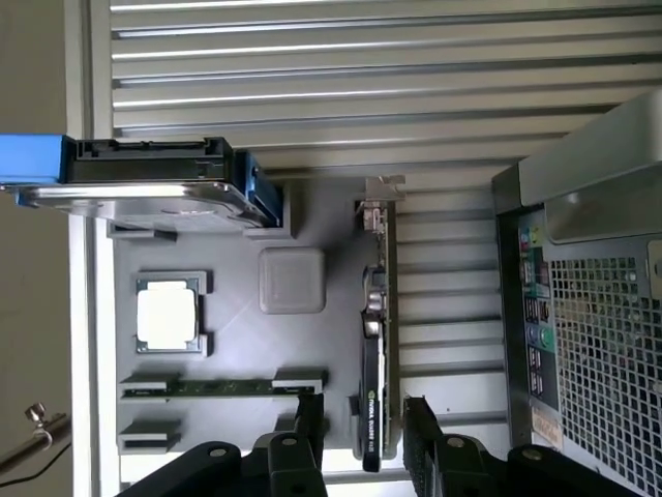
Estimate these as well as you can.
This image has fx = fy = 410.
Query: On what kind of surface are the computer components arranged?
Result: They are arranged on a grey fixture panel set among ridged metal slats.
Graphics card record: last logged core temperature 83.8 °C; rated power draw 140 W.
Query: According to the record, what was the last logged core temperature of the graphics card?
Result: 83.8 °C
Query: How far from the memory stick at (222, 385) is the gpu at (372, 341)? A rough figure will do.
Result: 5 in.
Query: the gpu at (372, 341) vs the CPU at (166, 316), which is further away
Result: The CPU.
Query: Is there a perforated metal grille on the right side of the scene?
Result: Yes, there is.
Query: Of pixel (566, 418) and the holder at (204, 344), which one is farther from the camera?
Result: The holder at (204, 344).
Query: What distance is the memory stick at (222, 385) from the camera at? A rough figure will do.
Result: 12 in.
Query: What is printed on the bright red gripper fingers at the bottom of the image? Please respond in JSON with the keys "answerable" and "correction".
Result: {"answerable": false, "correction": "The gripper fingers are black, not bright red."}
